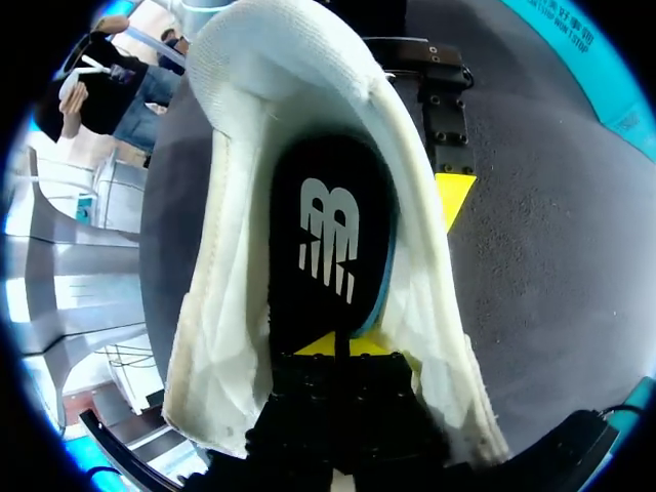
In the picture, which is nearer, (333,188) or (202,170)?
(333,188)

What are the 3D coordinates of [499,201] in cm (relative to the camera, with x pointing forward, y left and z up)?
(11.0, -10.1, 3.3)

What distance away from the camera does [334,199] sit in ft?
0.296

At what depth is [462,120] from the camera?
0.258 feet

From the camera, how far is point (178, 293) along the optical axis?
0.188m

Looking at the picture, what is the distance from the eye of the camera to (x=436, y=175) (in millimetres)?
83

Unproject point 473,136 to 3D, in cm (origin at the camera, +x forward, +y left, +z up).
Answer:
(11.4, -9.0, 8.0)

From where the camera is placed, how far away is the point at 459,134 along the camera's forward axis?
3.13 inches

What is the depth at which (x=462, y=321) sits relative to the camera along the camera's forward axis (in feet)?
0.382

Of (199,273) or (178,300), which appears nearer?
(199,273)

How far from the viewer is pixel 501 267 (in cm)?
10.9

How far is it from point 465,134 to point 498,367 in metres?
0.148

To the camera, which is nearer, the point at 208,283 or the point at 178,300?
the point at 208,283

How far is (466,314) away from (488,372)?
5.2 cm

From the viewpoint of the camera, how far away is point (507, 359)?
10.4 centimetres

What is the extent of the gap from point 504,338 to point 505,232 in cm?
7.1

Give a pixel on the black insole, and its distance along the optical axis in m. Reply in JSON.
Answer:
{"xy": [328, 236], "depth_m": 0.095}

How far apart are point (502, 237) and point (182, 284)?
0.945ft
